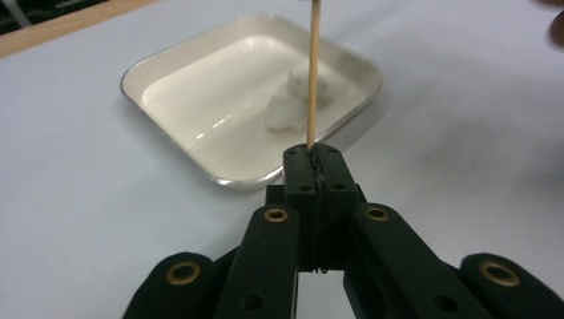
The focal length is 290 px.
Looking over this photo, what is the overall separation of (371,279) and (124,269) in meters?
0.130

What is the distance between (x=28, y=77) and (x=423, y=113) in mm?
322

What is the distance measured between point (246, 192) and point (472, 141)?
0.510ft

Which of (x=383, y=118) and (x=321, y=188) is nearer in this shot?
(x=321, y=188)

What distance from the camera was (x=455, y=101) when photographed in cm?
21.9

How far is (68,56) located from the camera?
0.860ft

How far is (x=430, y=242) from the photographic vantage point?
0.497ft

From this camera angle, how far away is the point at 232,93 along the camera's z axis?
22.4 cm

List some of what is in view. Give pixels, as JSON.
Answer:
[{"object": "thin wooden skewer", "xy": [313, 68]}]

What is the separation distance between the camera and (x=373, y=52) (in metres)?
0.261

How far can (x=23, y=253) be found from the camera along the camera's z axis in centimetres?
14.9

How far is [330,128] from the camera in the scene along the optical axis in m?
0.185

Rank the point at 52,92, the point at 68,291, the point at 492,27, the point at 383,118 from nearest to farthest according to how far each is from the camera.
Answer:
the point at 68,291 < the point at 383,118 < the point at 52,92 < the point at 492,27

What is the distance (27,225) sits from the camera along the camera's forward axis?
159 millimetres

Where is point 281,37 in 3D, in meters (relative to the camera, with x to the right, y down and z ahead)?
(-0.001, -0.112, 0.265)

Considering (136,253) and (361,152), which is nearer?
(136,253)

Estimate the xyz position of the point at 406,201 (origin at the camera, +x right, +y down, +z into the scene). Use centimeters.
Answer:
(7.2, 2.4, 16.7)

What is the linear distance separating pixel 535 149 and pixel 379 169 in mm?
108
